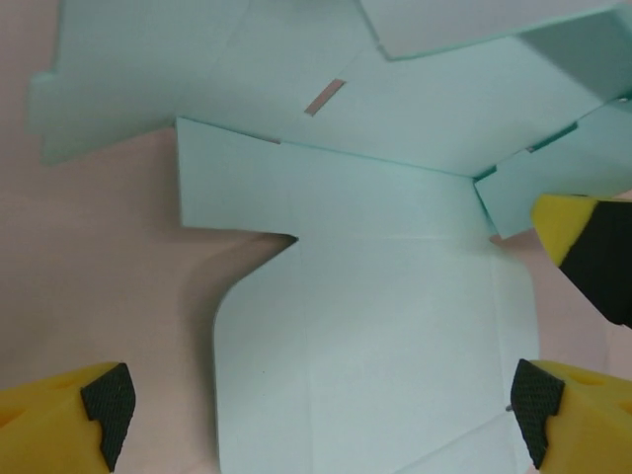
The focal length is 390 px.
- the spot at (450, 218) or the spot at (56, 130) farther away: the spot at (450, 218)
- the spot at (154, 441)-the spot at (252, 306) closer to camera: the spot at (154, 441)
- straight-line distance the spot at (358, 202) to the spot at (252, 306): 2.8 in
